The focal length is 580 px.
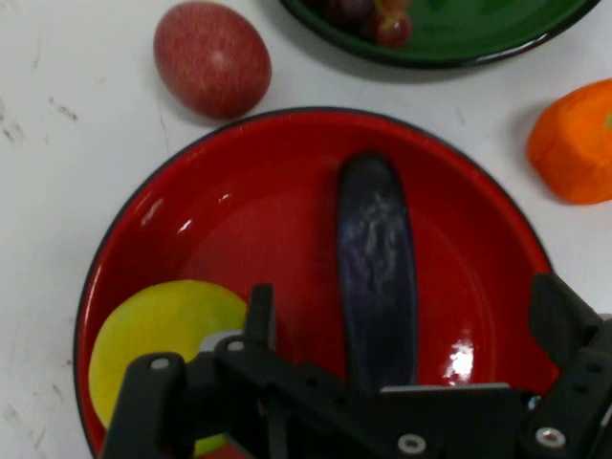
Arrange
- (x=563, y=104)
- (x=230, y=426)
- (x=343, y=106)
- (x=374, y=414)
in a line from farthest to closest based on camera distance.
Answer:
(x=343, y=106) > (x=563, y=104) > (x=230, y=426) > (x=374, y=414)

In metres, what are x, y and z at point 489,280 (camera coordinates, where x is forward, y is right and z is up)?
(0.302, 0.095, -0.027)

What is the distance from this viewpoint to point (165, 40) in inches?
11.22

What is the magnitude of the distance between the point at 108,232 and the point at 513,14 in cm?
25.3

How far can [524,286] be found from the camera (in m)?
0.286

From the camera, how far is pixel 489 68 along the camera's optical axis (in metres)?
0.330

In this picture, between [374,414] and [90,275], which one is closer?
[374,414]

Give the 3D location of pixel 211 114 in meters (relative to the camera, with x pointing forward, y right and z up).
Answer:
(0.303, -0.050, 0.060)

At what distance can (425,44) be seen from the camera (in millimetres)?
318

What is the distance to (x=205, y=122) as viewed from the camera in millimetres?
331

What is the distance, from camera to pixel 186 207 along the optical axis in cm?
31.7

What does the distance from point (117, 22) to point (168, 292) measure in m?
0.189

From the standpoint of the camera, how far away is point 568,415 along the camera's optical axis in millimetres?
98

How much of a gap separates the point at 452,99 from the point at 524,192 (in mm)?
65

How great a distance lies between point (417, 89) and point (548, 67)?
0.240ft

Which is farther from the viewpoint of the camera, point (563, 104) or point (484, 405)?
point (563, 104)

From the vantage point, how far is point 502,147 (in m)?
0.320

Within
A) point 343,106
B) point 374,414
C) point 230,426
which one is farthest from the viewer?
point 343,106

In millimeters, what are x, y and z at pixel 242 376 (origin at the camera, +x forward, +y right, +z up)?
(124, -14, -32)

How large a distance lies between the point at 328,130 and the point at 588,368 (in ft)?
0.699

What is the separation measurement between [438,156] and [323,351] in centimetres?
11.8

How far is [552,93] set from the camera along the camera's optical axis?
1.062 ft

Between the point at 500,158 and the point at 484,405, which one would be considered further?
the point at 500,158
